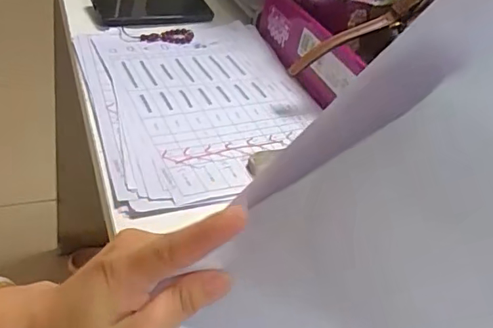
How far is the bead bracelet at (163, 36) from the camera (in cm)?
69.4
